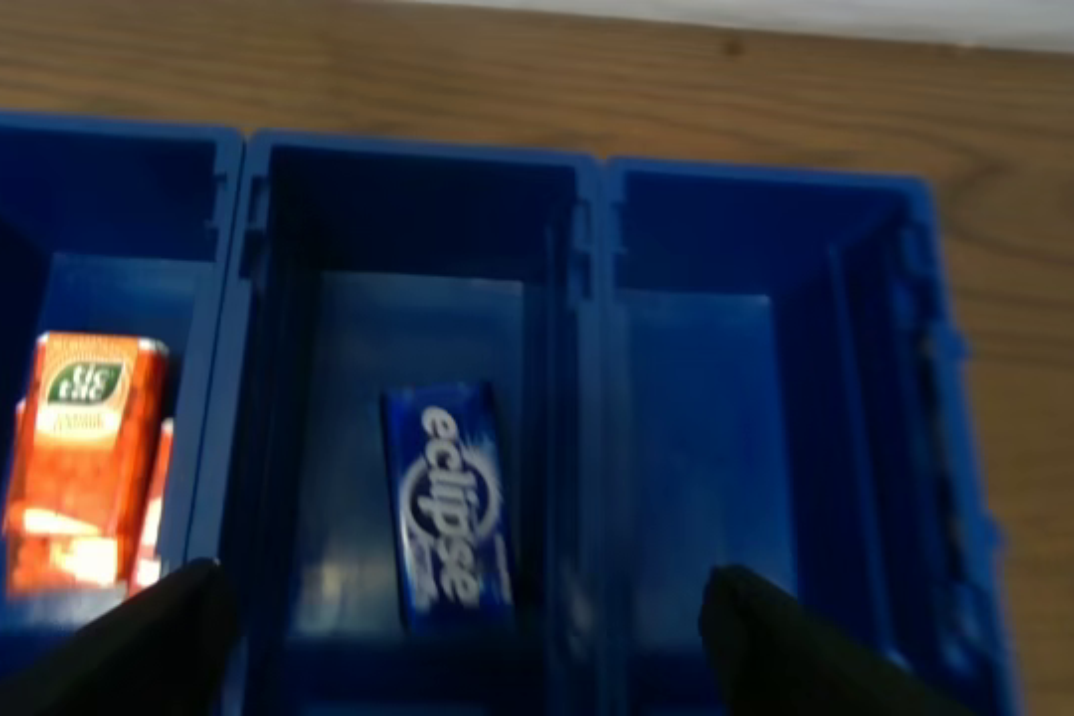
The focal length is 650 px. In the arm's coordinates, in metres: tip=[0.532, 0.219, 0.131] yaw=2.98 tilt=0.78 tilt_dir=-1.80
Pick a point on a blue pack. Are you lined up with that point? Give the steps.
Blue pack: at (446, 500)
Where the gripper would land if lowered straight down: (453, 558)
Gap right in the picture ≈ -0.003 m
Gap up in the picture ≈ 0.019 m
Picture right, in the arm's axes = (cos(yaw), sin(yaw)) = (cos(2.98), sin(2.98)) = (-0.987, 0.161)
Picture up, in the arm's axes = (-sin(yaw), cos(yaw)) = (-0.161, -0.987)
Move = gap right × picture right + gap up × picture up = -0.003 × (-0.987, 0.161) + 0.019 × (-0.161, -0.987) = (0.000, -0.019) m
New position = tip + move = (0.532, 0.219) + (0.000, -0.019) = (0.532, 0.200) m
Distance to move = √(0.000² + (-0.019)²) = 0.019 m
Lined up (within 0.02 m)? 0.019 < 0.02, so yes
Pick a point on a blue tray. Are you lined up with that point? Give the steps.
Blue tray: at (420, 158)
Where the gripper would land if lowered straight down: (453, 558)
Gap right in the picture ≈ -0.016 m
Gap up in the picture ≈ 0.108 m
Picture right, in the arm's axes = (cos(yaw), sin(yaw)) = (cos(2.98), sin(2.98)) = (-0.987, 0.161)
Picture up, in the arm's axes = (-sin(yaw), cos(yaw)) = (-0.161, -0.987)
Move = gap right × picture right + gap up × picture up = -0.016 × (-0.987, 0.161) + 0.108 × (-0.161, -0.987) = (-0.002, -0.109) m
New position = tip + move = (0.532, 0.219) + (-0.002, -0.109) = (0.530, 0.110) m
Distance to move = √((-0.002)² + (-0.109)²) = 0.109 m
Lined up (within 0.02 m)? 0.109 ≥ 0.02, so no
